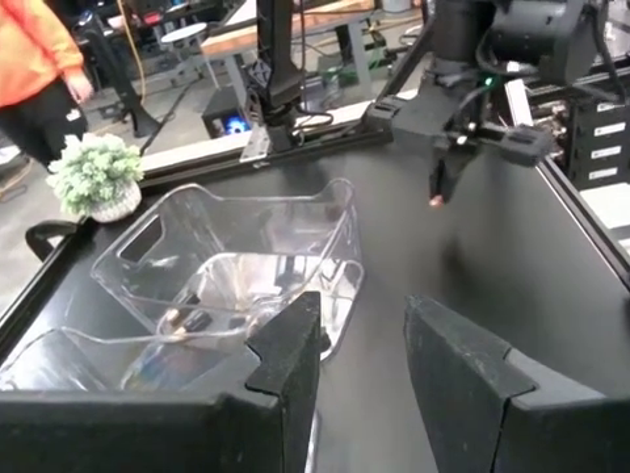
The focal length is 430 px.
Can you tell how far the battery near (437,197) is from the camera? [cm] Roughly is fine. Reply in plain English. Maybe 45 centimeters.
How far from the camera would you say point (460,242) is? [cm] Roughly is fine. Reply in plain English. Looks like 51 centimeters.
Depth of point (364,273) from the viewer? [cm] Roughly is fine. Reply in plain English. 51 centimeters from the camera.
